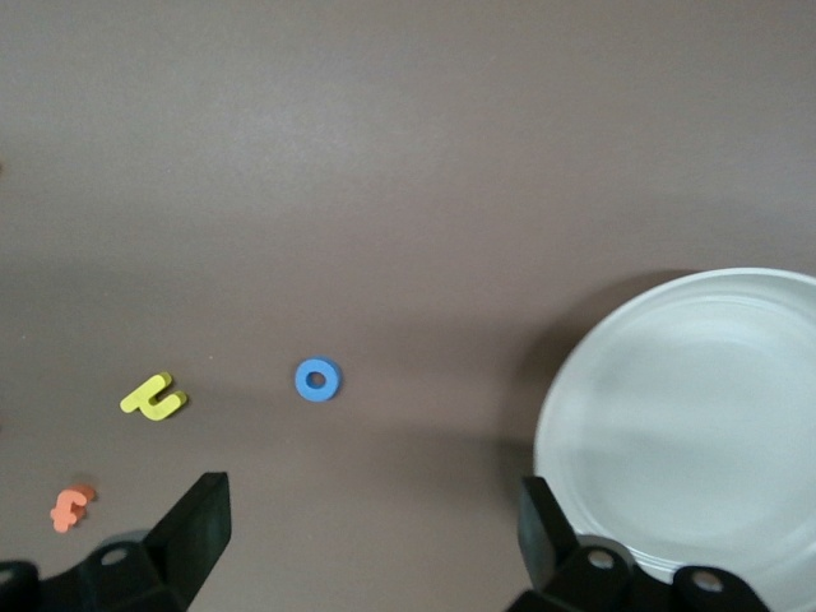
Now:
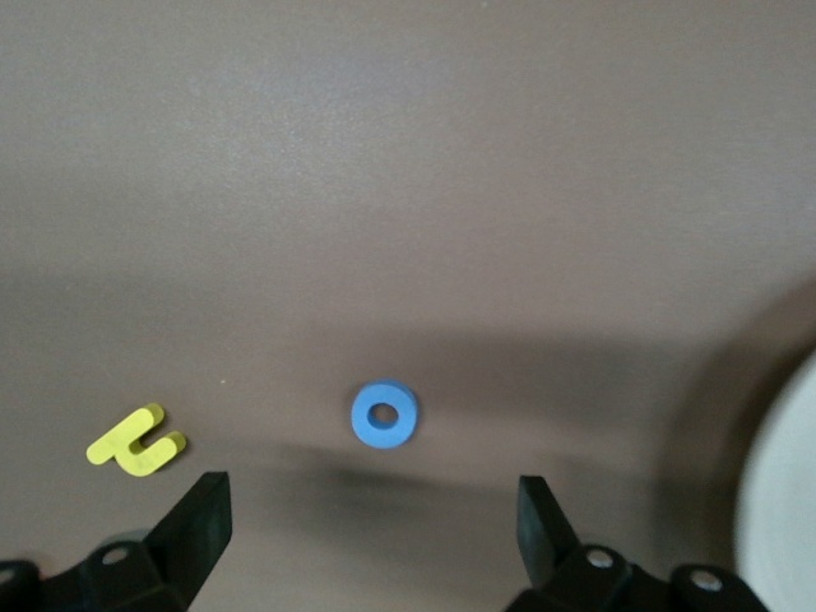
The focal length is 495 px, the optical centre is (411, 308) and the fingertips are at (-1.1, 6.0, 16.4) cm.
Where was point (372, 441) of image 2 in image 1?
[308, 397]
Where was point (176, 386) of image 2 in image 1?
[179, 360]
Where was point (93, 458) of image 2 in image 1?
[125, 408]
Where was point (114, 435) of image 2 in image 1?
[138, 393]
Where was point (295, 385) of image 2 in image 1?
[258, 360]
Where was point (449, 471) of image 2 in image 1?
[360, 417]
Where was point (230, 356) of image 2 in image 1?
[215, 340]
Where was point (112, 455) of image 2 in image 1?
[137, 406]
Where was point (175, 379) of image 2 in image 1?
[178, 354]
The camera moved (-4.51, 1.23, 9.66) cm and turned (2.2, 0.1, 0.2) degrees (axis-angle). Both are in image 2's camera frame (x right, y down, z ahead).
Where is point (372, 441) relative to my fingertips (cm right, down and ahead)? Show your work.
Match in image 1: (308, 397)
Lens distortion: small
With the camera's turn undone = (308, 397) rotated by (-2.2, -0.1, -0.2) degrees = (307, 417)
Shift in x = 307 - 372 = -65 px
Pixels from centre = 307 - 411 = -104 px
Depth = (focal length * move right - pixels from centre * move ahead) / shift = (495 * (-4.51) - (-104) * 9.66) / (-65) = (-2232.45 - (-1004.64)) / (-65) = -1227.81 / (-65) = 18.9 cm
Right of the camera = (x - centre x) * depth / focal length = (372 - 411) * 18.9 / 495 = -1.5 cm
Down from the camera = (y - centre y) * depth / focal length = (441 - 308) * 18.9 / 495 = 5.1 cm
Offset = (right, down, depth) - fingertips = (-1.5, 5.1, 18.9) - (-1.1, 6.0, 16.4) = (-0.4, -0.9, 2.5) cm
Would the fingertips close on that exact spot? no
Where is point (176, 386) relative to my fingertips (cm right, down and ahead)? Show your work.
Match in image 1: (179, 360)
Lens distortion: small
With the camera's turn undone = (179, 360) rotated by (-2.2, -0.1, -0.2) degrees = (177, 380)
Shift in y = 380 - 386 = -6 px, too small to triangulate
Estimated depth ~ 19.7 cm
Right of the camera = (x - centre x) * depth / focal length = (176 - 411) * 19.7 / 495 = -9.4 cm
Down from the camera = (y - centre y) * depth / focal length = (386 - 308) * 19.7 / 495 = 3.1 cm
Offset = (right, down, depth) - fingertips = (-9.4, 3.1, 19.7) - (-1.1, 6.0, 16.4) = (-8.3, -2.9, 3.3) cm
Would the fingertips close on that exact spot? no
